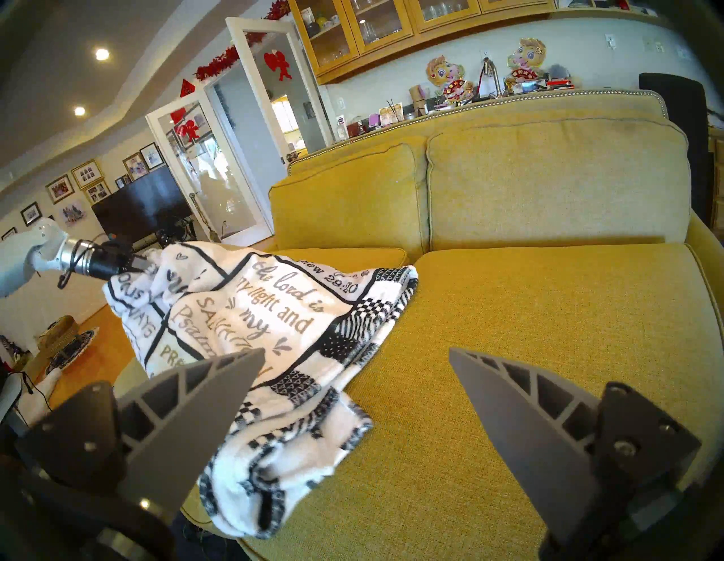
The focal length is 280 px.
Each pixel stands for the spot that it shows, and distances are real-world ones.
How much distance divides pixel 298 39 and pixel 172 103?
1.832m

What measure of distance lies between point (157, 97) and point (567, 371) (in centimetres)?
484.7

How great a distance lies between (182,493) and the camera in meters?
0.061

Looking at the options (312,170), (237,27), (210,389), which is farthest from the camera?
(237,27)

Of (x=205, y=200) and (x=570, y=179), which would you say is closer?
(x=570, y=179)

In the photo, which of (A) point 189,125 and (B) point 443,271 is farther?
(A) point 189,125

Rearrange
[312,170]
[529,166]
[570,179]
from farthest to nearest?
1. [312,170]
2. [529,166]
3. [570,179]

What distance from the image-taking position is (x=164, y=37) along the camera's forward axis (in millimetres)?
2104

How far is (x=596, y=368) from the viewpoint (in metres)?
0.263

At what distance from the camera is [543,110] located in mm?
593

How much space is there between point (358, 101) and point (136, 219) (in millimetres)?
3752

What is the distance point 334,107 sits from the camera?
7.754 feet

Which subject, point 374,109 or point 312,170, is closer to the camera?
point 312,170

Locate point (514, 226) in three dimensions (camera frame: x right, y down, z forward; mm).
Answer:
(358, -117, 599)

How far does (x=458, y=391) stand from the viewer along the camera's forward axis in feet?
1.012

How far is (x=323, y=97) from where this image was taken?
235.4cm

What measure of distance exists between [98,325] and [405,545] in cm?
485.6

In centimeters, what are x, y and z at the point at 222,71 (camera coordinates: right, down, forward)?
(-143.8, -220.8, 257.9)

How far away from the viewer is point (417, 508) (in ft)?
0.727

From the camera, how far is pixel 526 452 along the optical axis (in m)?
0.065

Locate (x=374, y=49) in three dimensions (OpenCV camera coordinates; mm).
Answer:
(119, -1566, 1700)

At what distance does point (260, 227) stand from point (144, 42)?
2569 mm

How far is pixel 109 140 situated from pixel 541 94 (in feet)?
18.317
